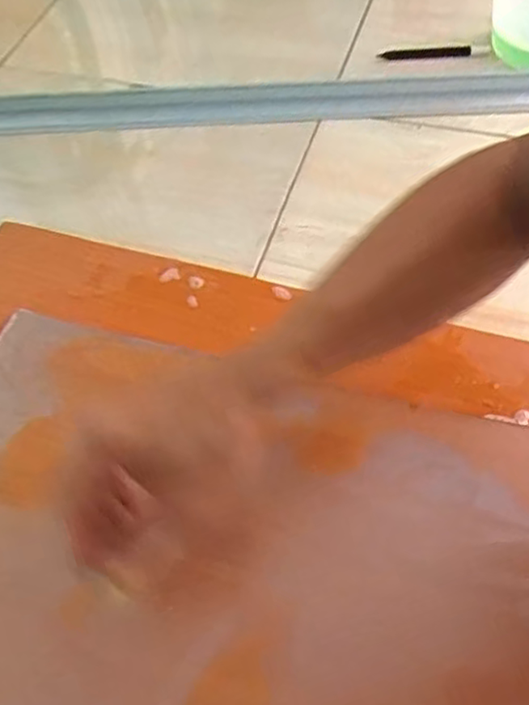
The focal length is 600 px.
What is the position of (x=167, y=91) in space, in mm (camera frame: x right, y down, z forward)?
(-99, -269, 730)

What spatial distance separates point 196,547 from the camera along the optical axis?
0.390 meters

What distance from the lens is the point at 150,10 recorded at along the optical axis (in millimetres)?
873

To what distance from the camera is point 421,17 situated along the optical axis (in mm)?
817

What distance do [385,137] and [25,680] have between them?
0.599 m

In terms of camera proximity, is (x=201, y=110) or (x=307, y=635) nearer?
(x=307, y=635)

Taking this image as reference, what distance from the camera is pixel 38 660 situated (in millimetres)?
365

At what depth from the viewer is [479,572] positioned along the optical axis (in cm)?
36.4

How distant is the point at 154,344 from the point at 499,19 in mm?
528

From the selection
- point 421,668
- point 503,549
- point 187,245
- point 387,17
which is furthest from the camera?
point 387,17

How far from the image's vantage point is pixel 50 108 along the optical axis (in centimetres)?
72.9

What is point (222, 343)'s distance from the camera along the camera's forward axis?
503mm

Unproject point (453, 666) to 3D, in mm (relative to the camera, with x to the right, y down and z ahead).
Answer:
(117, 194, 330)

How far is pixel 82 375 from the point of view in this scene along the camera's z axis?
0.501m

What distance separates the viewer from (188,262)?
57.5 cm

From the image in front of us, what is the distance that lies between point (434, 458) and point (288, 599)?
149 mm

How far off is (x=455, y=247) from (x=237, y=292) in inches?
9.00

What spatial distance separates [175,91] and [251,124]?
0.093 m

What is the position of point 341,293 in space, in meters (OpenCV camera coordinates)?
(0.045, -0.031, 0.350)

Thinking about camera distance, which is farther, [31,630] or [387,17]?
[387,17]

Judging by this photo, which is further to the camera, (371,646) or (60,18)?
(60,18)

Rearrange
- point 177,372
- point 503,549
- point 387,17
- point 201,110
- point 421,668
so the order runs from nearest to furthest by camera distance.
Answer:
point 421,668 < point 503,549 < point 177,372 < point 201,110 < point 387,17

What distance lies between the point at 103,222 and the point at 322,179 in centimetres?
21.5
